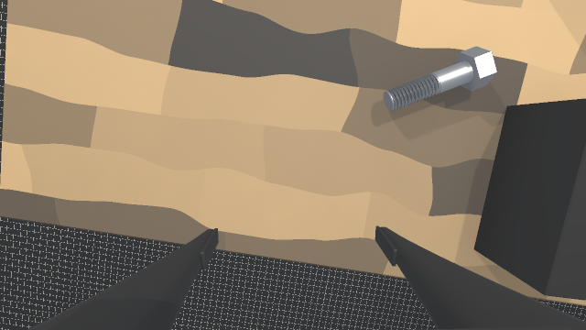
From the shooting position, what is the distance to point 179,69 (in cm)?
21.1

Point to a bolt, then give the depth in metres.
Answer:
(466,71), 0.196 metres

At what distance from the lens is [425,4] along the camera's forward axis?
0.209 meters

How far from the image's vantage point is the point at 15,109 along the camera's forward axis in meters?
0.212

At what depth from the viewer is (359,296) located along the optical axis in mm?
965

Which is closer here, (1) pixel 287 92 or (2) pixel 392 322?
(1) pixel 287 92

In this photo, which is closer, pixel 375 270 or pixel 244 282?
pixel 375 270

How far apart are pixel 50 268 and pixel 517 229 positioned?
123.0cm

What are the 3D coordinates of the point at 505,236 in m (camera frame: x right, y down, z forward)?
(0.153, 0.051, 0.204)

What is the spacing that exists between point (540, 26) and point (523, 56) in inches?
0.96

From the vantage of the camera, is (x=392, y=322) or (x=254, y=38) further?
(x=392, y=322)

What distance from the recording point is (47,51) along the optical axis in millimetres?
207

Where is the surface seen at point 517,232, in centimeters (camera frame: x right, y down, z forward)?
(15.4, 4.6, 19.5)

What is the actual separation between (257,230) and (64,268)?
1042 mm

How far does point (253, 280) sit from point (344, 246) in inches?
31.68

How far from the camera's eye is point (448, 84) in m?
0.198

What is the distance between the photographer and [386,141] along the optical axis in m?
0.222

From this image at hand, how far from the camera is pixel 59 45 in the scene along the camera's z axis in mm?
207
